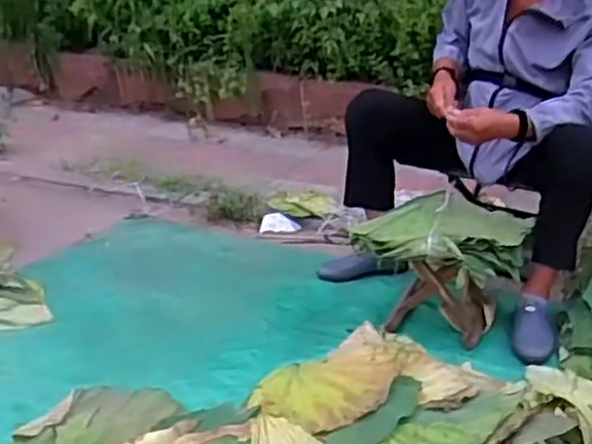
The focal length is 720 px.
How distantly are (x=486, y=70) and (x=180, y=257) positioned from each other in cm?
100.5

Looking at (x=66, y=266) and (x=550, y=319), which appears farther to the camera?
(x=66, y=266)

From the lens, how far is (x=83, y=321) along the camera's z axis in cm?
186.8

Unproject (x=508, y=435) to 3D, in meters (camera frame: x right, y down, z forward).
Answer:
(0.361, 0.363, 1.151)

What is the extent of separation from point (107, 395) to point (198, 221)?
98.1 centimetres

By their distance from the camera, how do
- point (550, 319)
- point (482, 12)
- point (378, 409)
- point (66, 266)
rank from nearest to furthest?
1. point (378, 409)
2. point (550, 319)
3. point (482, 12)
4. point (66, 266)

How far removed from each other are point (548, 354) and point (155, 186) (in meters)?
1.57

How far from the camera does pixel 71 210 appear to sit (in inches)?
100.67

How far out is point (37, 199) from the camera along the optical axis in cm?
263.4

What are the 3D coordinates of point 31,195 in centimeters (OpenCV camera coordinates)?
(-89.1, -7.7, 265.8)

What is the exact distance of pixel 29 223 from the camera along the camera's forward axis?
2458mm

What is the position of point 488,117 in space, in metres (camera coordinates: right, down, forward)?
(0.434, -0.232, 1.587)

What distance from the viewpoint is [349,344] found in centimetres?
162.9

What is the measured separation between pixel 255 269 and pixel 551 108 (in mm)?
916

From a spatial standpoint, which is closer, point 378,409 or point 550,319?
point 378,409

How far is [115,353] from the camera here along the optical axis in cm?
171.7

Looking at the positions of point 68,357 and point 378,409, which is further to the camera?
point 68,357

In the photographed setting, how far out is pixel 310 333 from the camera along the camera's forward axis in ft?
5.73

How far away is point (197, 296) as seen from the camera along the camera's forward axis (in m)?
1.91

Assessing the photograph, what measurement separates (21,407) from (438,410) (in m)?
0.87

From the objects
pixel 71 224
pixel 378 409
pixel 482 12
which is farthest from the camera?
pixel 71 224

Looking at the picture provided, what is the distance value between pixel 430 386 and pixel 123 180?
1.64 meters

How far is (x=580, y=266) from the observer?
1.72 m
